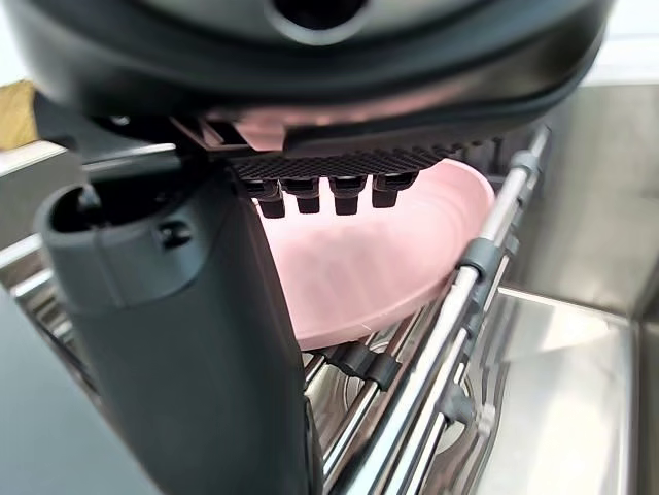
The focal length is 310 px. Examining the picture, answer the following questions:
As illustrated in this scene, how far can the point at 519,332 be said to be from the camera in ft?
1.034

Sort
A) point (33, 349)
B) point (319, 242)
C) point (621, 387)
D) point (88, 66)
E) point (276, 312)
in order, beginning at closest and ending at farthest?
point (88, 66) < point (276, 312) < point (33, 349) < point (319, 242) < point (621, 387)

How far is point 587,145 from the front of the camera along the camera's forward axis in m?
0.229

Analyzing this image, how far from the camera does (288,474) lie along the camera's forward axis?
0.215 ft

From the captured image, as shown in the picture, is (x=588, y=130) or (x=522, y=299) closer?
(x=588, y=130)

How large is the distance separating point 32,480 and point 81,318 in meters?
0.057

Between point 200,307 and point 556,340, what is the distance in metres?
0.351

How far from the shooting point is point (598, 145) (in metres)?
0.225

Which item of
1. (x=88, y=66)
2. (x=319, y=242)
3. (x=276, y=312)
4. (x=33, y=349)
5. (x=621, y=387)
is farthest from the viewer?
(x=621, y=387)

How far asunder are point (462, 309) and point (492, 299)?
3.3cm

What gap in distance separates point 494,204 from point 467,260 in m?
0.049

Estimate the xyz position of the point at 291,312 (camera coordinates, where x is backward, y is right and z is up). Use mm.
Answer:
(-142, -20, -27)

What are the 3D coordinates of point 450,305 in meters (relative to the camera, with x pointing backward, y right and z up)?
(-0.110, 0.040, -0.018)

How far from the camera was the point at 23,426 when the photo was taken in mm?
76

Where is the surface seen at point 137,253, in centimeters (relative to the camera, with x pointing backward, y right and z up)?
(-4.1, -2.6, 0.0)

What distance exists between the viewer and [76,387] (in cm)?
9.0

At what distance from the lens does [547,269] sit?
11.95 inches

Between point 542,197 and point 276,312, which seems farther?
point 542,197

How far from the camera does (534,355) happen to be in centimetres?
29.7

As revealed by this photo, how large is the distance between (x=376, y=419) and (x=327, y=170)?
68 millimetres

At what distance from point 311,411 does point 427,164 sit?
0.075 m

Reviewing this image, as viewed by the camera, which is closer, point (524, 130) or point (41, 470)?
point (41, 470)

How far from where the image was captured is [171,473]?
0.052 metres
